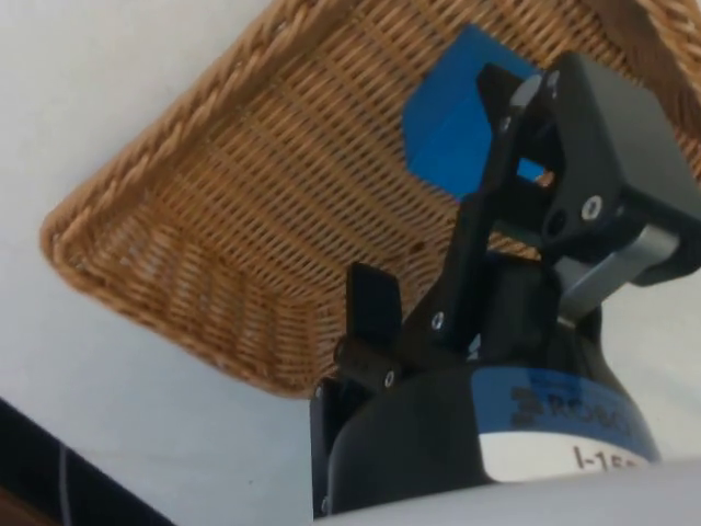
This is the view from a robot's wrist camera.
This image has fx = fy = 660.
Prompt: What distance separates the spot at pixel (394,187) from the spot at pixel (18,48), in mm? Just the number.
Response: 199

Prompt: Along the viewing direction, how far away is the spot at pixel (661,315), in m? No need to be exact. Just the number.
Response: 0.42

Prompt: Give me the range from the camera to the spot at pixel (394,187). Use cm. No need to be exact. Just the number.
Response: 35

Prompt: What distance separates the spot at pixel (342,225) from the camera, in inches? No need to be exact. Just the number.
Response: 15

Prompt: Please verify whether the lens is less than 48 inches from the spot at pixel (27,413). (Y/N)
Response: Y

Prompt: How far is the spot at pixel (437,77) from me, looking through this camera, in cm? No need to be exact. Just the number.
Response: 29

